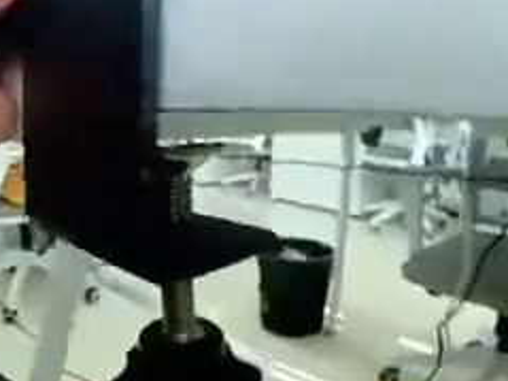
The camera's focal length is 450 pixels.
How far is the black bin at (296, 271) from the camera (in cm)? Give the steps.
True size ≈ 22.1 cm
Edges: (260, 288), (328, 288)
Size in the image = 328 − 260 = 68 px
Distance from the camera = focal length × true size / size in the image = 450 × 22.1 / 68 = 146.2 cm
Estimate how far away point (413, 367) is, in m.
1.134
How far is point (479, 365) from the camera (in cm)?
101.2
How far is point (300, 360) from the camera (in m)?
1.249
